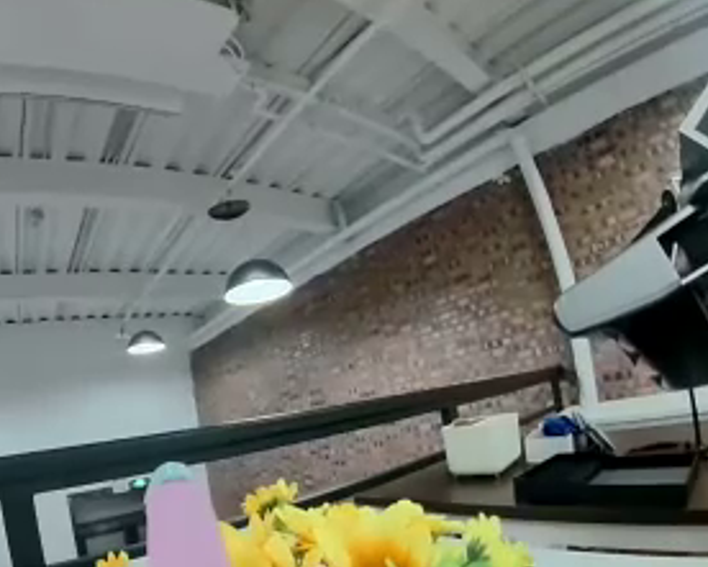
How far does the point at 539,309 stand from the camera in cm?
286.5

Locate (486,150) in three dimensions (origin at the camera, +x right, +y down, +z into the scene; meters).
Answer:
(0.951, -0.957, 2.998)

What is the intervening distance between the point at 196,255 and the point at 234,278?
1698 mm

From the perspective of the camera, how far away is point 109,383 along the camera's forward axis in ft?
13.459

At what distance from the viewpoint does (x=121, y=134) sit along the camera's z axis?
7.415ft

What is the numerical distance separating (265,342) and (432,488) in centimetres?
384.0

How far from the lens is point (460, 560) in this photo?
11.9 cm

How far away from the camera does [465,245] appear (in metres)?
3.301

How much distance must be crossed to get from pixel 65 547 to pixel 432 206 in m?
5.474

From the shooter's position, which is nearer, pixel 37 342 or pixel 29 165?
pixel 29 165

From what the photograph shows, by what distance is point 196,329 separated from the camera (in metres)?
5.245

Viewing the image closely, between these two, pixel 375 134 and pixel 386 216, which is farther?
pixel 386 216

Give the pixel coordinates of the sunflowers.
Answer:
(398, 563)

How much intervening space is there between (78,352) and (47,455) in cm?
450.9

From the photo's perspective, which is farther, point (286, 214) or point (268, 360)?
point (268, 360)

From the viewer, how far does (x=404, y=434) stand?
3.262 m

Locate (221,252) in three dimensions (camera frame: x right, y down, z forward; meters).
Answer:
(-1.400, -0.386, 4.209)

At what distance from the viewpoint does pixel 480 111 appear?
110.60 inches
